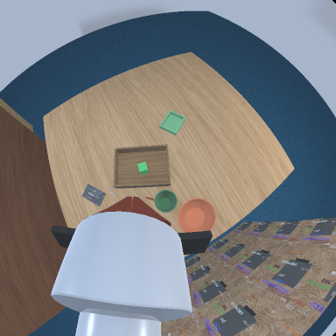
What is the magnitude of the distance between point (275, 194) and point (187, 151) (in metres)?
1.455

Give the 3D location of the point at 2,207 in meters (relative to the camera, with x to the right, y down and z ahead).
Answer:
(-0.540, 0.135, 0.279)

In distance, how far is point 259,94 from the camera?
187.3cm

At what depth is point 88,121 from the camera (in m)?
0.608

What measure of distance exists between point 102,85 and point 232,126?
0.686 metres

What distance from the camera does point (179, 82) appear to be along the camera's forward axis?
69.4 centimetres

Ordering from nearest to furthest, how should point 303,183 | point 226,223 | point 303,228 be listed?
point 226,223
point 303,228
point 303,183

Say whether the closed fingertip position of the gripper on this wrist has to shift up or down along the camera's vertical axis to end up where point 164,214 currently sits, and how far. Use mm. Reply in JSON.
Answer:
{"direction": "down", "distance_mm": 126}

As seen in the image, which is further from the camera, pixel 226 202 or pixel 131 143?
pixel 131 143

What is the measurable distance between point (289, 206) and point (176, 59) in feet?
6.087

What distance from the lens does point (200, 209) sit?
510 millimetres

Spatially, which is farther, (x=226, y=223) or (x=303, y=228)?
(x=303, y=228)

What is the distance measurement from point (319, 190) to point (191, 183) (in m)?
2.342

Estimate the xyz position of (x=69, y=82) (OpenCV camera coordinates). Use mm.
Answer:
(-1548, -1400, 1855)

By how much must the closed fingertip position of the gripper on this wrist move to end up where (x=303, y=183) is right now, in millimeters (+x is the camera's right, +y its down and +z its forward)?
(1817, 162, 1340)

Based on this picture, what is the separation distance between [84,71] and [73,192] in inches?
96.11

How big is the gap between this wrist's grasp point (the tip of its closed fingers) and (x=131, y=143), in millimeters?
475

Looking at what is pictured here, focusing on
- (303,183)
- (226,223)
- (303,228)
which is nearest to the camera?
(226,223)

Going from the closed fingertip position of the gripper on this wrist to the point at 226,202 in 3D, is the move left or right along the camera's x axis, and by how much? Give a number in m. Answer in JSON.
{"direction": "right", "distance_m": 0.245}

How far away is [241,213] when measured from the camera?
0.514 m

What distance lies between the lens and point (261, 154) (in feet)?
1.935

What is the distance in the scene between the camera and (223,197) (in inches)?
20.86

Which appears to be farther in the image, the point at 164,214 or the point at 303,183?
the point at 303,183

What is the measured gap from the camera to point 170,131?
0.587 metres

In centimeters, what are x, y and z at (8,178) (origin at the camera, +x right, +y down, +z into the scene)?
(-60.5, 4.3, 35.8)

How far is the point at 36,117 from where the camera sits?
5.390 feet

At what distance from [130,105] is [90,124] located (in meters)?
0.201
